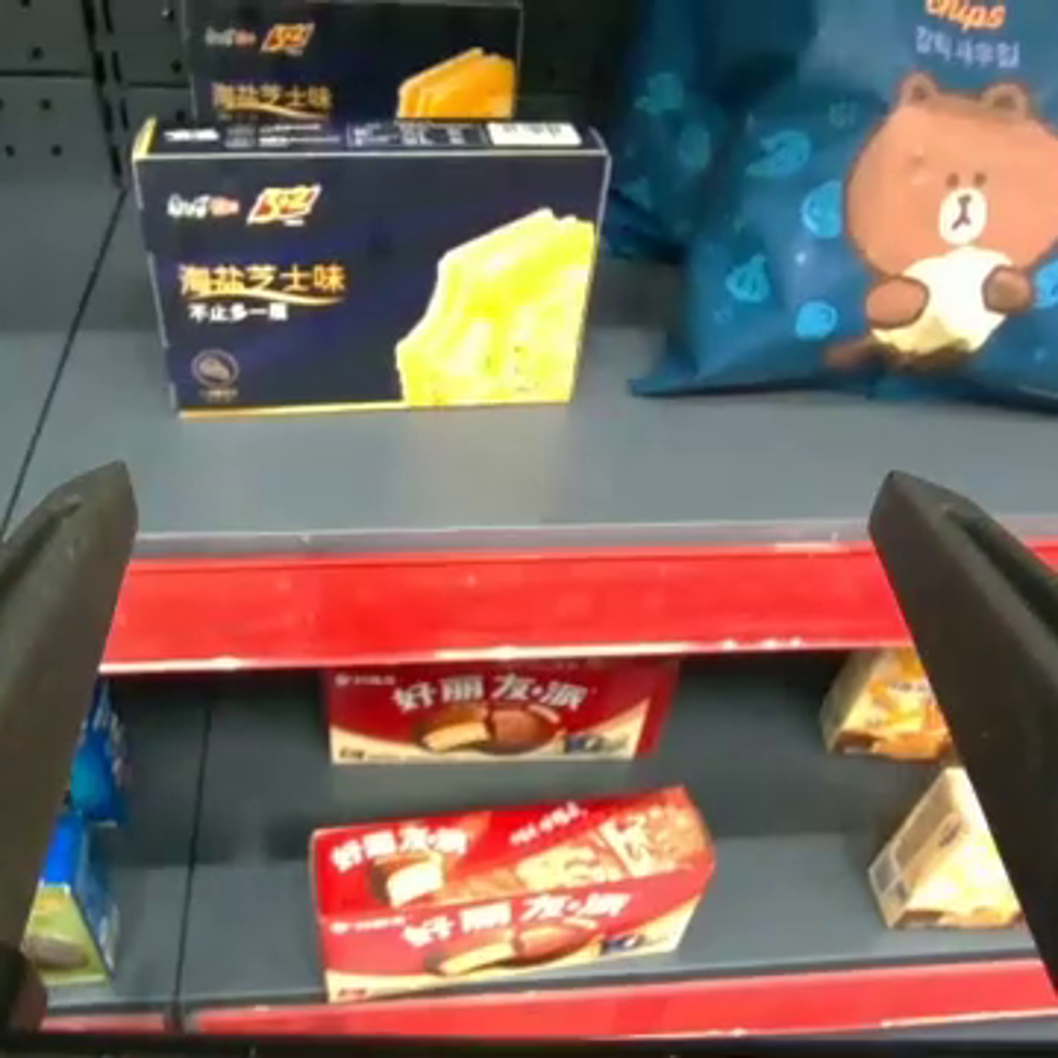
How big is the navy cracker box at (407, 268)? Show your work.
True size ≈ 16.4 cm
Edge pixels: (151, 268), (592, 268)
Size in pixels = 592 - 151 = 441 px
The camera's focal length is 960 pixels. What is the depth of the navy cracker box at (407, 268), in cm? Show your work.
Depth = focal length × true size / size in pixels = 960 × 16.4 / 441 = 35.7 cm
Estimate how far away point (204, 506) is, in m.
0.35
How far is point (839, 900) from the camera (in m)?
0.69
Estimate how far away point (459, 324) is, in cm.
37.6
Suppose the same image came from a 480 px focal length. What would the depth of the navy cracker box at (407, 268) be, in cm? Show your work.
Depth = focal length × true size / size in pixels = 480 × 16.4 / 441 = 17.9 cm
